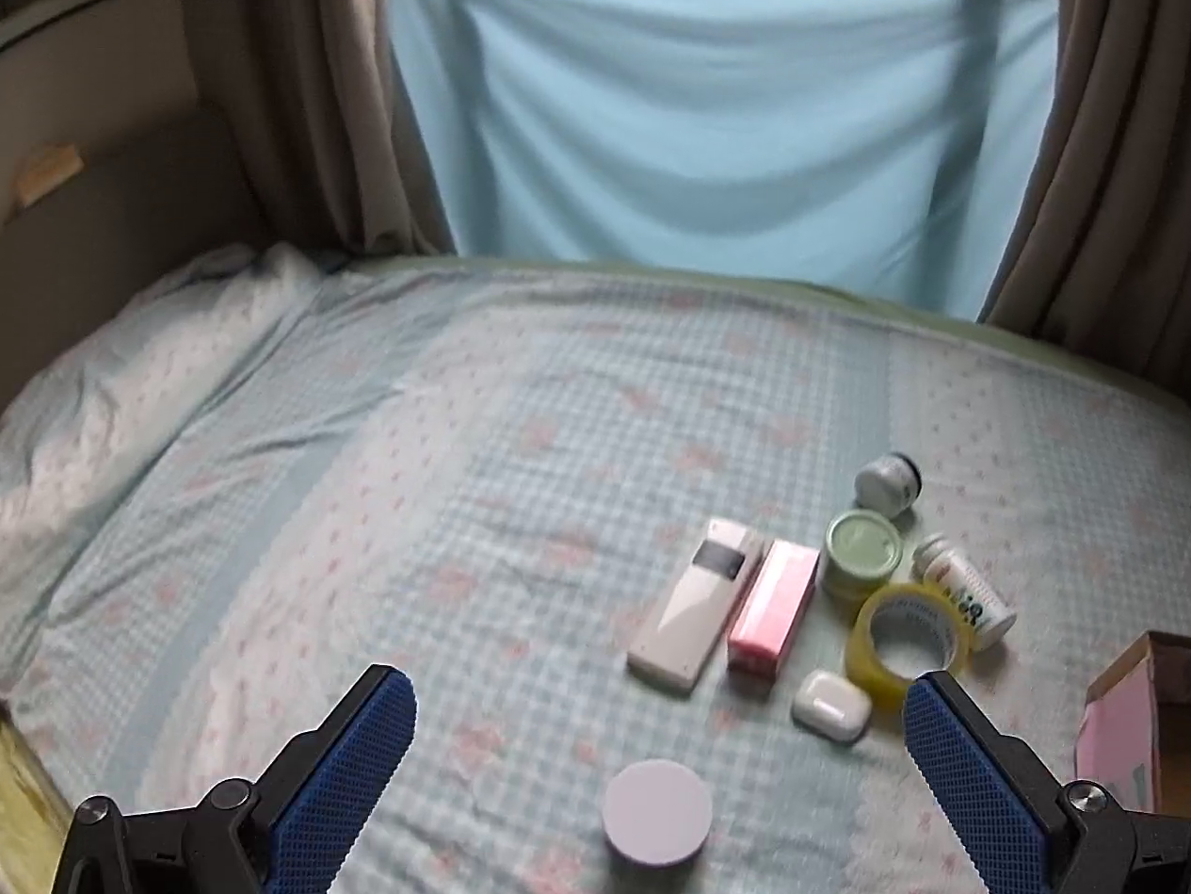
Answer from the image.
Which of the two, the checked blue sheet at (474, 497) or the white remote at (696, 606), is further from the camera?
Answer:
The checked blue sheet.
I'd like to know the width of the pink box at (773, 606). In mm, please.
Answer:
About 43mm.
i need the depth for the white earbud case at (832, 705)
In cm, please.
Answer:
About 40.1cm.
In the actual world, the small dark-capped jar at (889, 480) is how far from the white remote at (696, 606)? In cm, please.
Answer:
About 21.2cm.
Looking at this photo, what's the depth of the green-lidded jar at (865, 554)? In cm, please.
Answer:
About 46.2cm.
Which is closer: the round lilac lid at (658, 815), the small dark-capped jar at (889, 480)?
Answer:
The round lilac lid.
